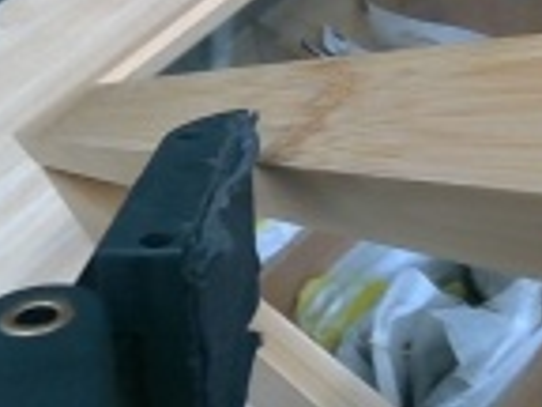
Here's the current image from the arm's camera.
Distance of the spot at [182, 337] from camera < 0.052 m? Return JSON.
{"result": false}
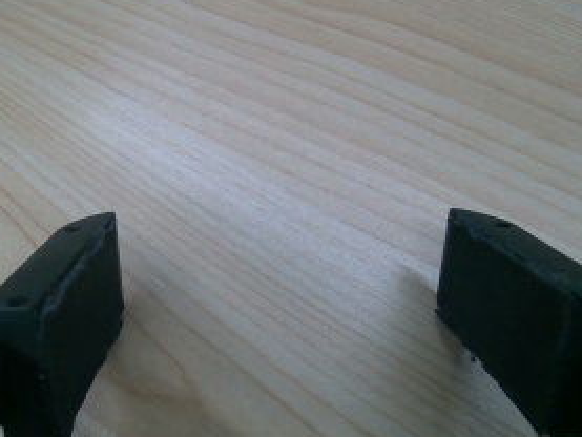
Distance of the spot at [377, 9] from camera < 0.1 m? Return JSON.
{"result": false}
